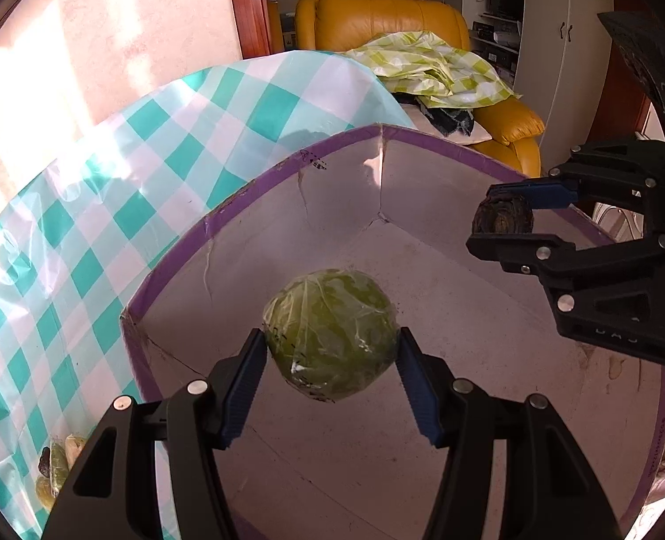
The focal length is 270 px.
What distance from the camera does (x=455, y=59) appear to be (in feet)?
2.500

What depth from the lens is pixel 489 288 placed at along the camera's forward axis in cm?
23.4

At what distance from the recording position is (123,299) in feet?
0.825

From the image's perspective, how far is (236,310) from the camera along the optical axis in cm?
20.3

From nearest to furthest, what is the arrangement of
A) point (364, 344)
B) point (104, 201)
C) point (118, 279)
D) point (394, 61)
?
point (364, 344) → point (118, 279) → point (104, 201) → point (394, 61)

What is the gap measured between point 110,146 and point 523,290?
559mm

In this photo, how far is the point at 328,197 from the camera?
228mm

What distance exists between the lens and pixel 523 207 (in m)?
0.121

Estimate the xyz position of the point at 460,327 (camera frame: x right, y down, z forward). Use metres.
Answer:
(0.112, 0.050, 0.216)

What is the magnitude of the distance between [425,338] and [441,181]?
132mm

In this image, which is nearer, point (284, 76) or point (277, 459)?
point (277, 459)

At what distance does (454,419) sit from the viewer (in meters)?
0.064

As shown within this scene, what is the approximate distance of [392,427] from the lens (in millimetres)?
173

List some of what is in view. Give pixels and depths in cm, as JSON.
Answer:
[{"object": "dark cabbage", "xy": [503, 214], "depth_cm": 12.6}]

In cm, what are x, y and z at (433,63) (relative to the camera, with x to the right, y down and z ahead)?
(34.8, -70.4, 68.7)

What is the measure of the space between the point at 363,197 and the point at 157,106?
0.362 metres

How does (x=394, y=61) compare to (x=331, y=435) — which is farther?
(x=394, y=61)

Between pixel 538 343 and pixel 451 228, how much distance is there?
14.1 centimetres
